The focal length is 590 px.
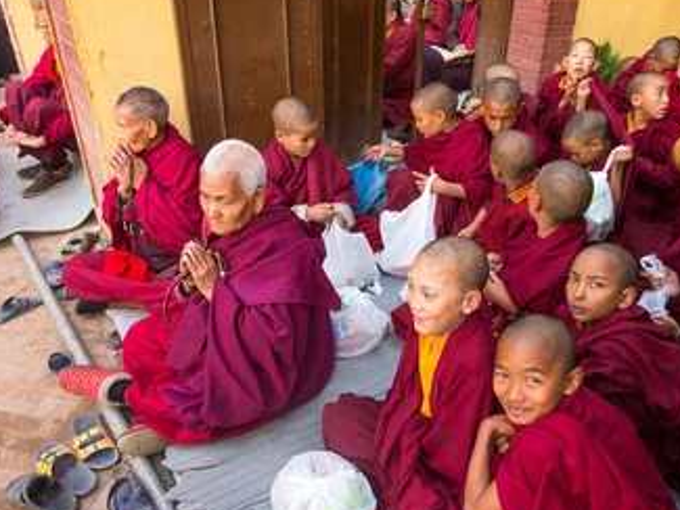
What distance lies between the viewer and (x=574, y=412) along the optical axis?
1.95 meters

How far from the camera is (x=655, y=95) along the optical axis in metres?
4.37

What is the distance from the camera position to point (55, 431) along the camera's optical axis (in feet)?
10.9

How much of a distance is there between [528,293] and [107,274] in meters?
2.72

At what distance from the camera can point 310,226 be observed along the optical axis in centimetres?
405

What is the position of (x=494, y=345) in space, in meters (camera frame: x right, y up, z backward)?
(0.62, -0.37, -2.31)

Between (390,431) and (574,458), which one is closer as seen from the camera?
(574,458)

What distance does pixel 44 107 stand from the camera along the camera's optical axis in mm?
6023

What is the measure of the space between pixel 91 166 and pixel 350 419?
336cm

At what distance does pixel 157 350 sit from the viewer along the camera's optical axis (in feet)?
10.9

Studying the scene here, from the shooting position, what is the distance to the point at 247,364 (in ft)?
9.54

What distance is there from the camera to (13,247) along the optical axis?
5252 millimetres

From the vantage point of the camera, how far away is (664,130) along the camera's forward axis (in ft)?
14.1

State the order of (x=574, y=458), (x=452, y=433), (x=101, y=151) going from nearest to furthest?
(x=574, y=458) < (x=452, y=433) < (x=101, y=151)

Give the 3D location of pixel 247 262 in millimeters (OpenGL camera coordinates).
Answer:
(-454, -43, -3028)

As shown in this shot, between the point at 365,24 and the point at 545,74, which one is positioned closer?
the point at 365,24

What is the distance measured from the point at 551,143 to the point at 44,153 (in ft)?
15.8

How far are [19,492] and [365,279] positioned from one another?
2.41m

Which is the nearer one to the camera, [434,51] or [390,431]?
[390,431]

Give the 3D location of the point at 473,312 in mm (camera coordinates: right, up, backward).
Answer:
(548, -236, -2356)

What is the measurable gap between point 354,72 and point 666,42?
2.85 metres

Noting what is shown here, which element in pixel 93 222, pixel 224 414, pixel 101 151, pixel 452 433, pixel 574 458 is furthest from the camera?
pixel 93 222

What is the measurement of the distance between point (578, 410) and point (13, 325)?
381 centimetres
